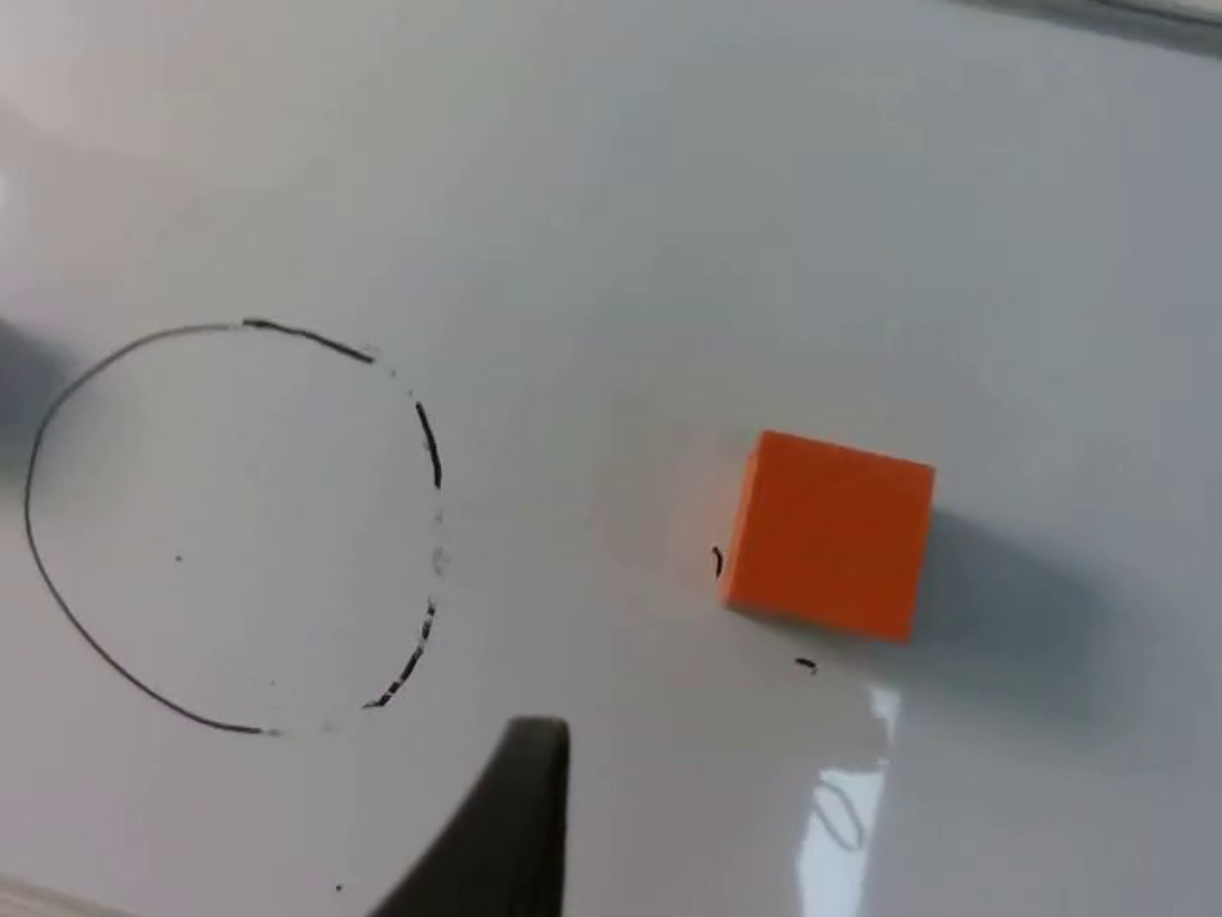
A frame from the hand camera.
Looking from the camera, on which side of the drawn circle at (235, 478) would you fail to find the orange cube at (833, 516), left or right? left
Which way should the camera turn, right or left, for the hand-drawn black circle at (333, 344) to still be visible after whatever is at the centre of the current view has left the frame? left
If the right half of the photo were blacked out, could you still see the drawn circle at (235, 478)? yes
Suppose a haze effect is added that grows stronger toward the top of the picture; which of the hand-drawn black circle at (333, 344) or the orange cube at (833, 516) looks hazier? the hand-drawn black circle
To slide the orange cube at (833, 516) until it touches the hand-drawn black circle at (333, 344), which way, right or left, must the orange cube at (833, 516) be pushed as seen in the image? left
